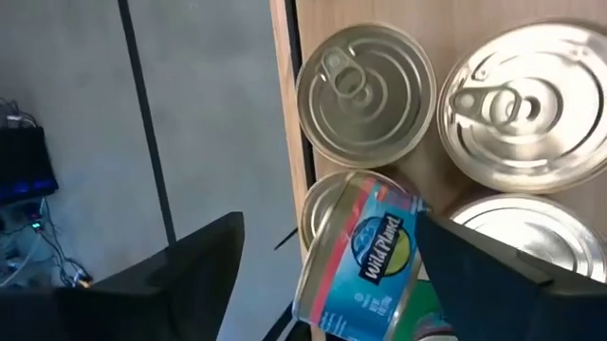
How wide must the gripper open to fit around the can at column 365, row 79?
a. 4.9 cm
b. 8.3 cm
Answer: b.
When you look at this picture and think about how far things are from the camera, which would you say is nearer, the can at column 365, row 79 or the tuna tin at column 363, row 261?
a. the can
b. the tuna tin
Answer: b.
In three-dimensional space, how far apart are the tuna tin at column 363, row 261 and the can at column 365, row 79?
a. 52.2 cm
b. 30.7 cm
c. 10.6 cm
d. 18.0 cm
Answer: c.
